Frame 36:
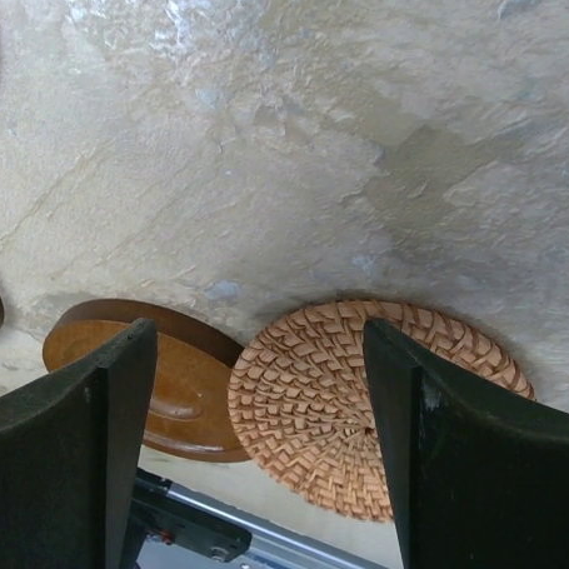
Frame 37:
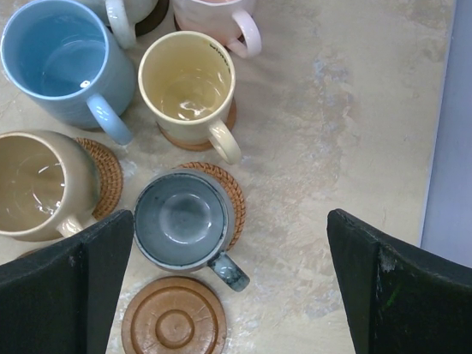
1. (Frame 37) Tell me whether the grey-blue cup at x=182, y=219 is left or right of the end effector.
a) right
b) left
b
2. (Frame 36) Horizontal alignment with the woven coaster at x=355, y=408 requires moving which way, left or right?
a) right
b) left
a
